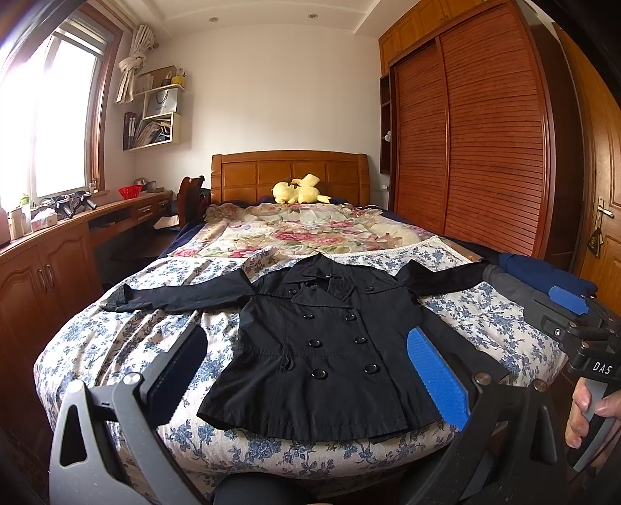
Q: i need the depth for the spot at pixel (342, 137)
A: The distance between the lens and the spot at pixel (342, 137) is 207.2 cm.
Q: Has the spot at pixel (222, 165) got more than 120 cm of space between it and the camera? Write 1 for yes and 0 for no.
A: 1
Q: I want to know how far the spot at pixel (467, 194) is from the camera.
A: Relative to the camera, the spot at pixel (467, 194) sits at a depth of 103.9 cm.
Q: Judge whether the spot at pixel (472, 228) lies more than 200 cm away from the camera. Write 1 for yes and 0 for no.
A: 0
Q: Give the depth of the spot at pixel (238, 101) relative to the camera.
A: The distance from the camera to the spot at pixel (238, 101) is 179.8 cm.
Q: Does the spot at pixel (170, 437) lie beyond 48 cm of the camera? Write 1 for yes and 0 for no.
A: 0
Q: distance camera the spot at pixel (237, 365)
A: The depth at the spot at pixel (237, 365) is 36.0 cm.
